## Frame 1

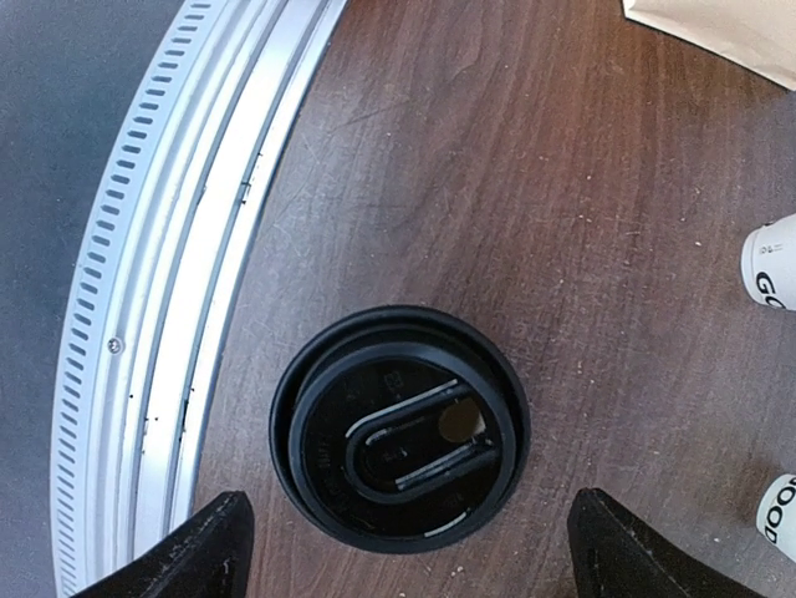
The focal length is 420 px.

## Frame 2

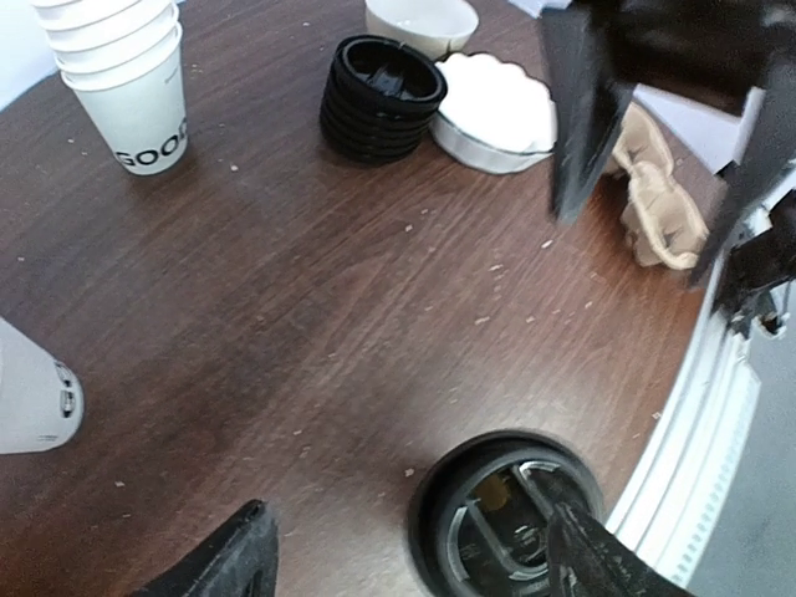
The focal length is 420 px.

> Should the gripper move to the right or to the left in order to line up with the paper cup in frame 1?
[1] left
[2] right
[2] right
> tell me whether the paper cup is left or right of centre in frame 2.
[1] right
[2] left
[2] left
